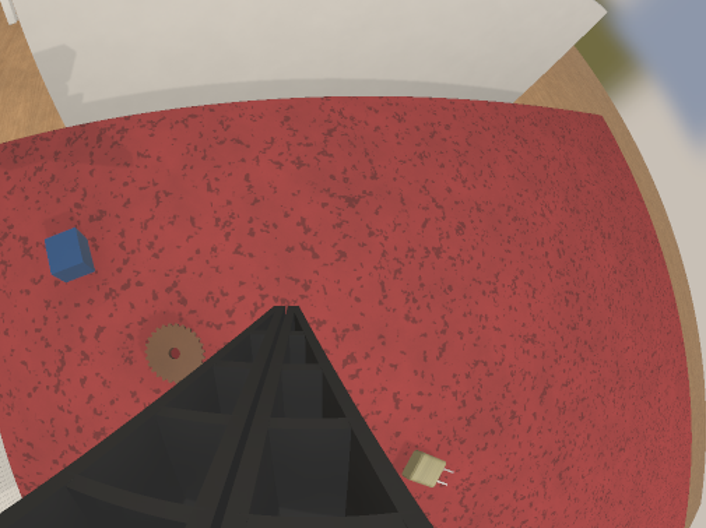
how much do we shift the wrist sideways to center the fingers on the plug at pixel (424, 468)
9.8 cm right
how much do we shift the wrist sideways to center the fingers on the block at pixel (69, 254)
17.1 cm left
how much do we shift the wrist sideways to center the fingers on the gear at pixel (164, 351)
9.9 cm left
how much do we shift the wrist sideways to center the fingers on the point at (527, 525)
25.0 cm right
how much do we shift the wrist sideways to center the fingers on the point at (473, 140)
21.1 cm right
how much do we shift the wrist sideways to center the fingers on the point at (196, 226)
8.9 cm left
